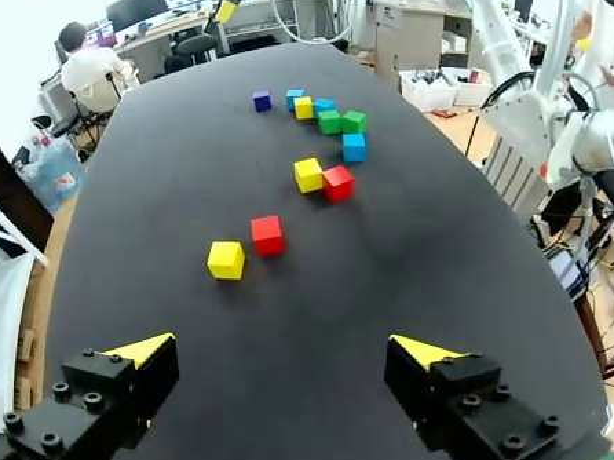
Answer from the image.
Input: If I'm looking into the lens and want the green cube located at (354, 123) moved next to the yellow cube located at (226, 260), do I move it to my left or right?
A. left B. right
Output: B
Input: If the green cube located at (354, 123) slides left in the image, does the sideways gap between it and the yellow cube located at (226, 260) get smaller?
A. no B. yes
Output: B
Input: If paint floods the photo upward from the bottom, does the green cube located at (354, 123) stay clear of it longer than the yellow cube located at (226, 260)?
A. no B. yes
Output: B
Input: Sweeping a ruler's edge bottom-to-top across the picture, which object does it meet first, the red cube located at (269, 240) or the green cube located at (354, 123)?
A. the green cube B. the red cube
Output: B
